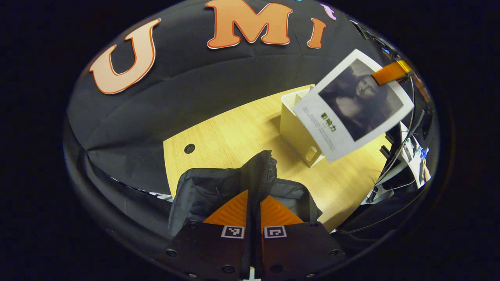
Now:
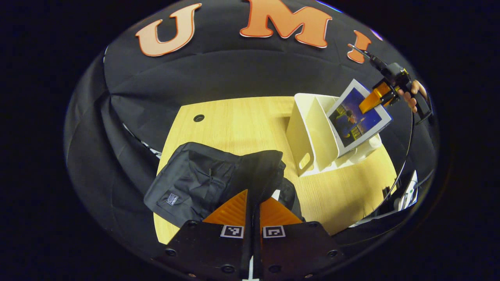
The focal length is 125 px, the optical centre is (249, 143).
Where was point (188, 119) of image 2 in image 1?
[179, 152]
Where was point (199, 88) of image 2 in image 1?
[176, 117]
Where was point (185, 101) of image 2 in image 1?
[166, 134]
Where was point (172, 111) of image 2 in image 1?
[155, 148]
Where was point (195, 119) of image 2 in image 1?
[186, 150]
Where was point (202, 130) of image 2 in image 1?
[199, 158]
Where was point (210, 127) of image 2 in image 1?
[205, 153]
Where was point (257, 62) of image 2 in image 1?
[228, 74]
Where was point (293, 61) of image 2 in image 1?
[261, 64]
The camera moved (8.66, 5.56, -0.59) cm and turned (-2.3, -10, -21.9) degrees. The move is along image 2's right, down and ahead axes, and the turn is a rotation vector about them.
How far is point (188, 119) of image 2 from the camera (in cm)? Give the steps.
Same point in image 1: (179, 152)
Lens distortion: too large to triangulate
Estimated depth ≈ 58.7 cm
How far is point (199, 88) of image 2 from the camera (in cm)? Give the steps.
Same point in image 1: (176, 117)
Lens distortion: too large to triangulate
Estimated depth ≈ 53.8 cm
